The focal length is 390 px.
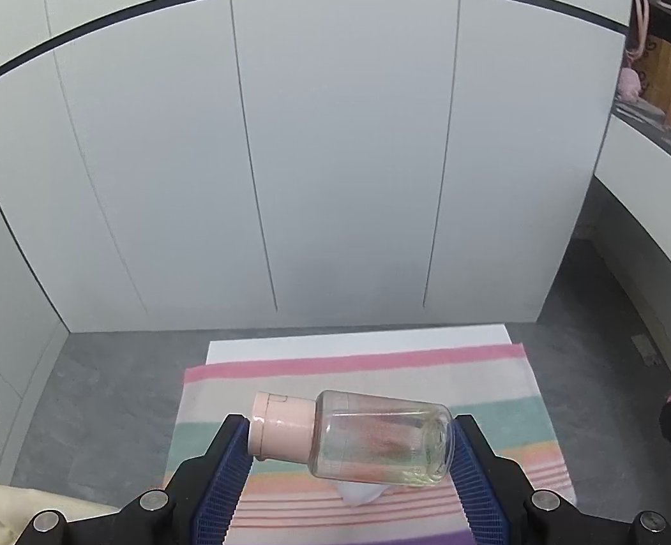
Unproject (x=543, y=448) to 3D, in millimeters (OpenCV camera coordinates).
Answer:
(317, 258, 488)

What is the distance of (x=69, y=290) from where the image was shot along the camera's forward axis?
1178 millimetres

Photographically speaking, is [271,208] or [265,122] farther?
[271,208]

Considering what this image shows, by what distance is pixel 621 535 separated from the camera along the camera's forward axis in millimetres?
55

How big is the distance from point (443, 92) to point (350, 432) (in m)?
0.86

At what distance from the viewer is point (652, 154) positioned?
0.64m

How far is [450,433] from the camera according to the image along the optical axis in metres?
0.12

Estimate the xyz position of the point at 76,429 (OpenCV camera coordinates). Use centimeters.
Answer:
(-85.0, 47.5, 99.7)

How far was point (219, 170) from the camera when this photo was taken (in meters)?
0.93

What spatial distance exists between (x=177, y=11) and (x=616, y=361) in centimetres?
166.7

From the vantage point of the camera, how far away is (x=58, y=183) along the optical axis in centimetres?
91.1

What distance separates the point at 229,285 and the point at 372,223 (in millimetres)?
475

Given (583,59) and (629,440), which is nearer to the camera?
(583,59)

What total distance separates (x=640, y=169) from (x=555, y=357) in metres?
0.71

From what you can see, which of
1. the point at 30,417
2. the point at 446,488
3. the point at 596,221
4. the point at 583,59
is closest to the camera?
the point at 446,488

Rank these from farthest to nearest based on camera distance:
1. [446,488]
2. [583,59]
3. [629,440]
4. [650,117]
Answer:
[629,440], [650,117], [583,59], [446,488]

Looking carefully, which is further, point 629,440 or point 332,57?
point 629,440

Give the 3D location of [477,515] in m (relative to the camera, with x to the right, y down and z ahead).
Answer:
(0.036, 0.060, 0.080)

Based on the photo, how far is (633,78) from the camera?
0.81 metres

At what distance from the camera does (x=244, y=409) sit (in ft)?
1.86

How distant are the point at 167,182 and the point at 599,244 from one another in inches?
72.66

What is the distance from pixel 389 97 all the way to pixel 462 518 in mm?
819

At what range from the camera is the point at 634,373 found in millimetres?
1071
